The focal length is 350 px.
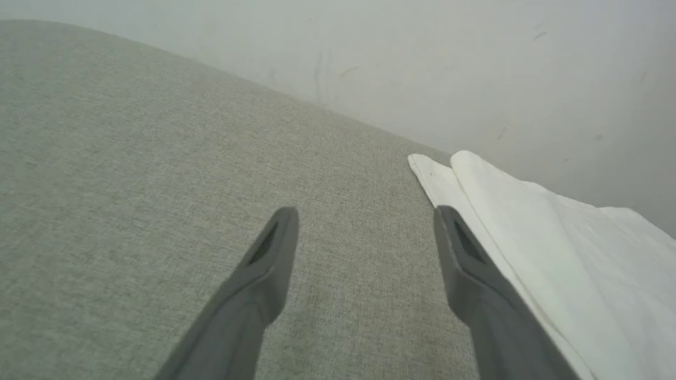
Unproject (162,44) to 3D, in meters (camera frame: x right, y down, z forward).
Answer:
(-0.221, -0.184, 0.449)

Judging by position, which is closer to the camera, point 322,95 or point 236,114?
point 236,114

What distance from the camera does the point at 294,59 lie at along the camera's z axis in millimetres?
434

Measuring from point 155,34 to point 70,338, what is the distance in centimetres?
42.3

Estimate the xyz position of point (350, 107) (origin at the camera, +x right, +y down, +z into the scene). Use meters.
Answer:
(0.017, -0.111, 0.462)

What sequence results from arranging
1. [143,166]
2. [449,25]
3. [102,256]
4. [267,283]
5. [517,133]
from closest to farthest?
[267,283] < [102,256] < [143,166] < [449,25] < [517,133]

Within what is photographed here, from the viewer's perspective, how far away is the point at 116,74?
0.261 meters

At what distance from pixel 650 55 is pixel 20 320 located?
56.9 centimetres

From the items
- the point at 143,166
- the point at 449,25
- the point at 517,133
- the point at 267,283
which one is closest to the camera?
the point at 267,283

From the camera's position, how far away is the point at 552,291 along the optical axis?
178 mm

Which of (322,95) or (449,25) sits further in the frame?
(322,95)

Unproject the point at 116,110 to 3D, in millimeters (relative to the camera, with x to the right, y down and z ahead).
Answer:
(-136, -49, 224)

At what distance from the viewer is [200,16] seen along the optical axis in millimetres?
420

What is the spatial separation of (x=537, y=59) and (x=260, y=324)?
43.9 centimetres

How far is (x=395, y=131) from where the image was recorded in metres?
0.472

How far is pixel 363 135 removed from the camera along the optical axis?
0.298 m

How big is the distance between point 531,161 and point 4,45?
56.3 centimetres

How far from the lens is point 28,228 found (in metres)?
0.150

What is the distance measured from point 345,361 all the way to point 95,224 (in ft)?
0.394

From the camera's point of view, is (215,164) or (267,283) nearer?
(267,283)

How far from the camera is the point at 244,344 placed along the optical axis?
7.2cm

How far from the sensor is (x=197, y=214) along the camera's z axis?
0.579ft

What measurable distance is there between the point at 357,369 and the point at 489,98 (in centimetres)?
39.0
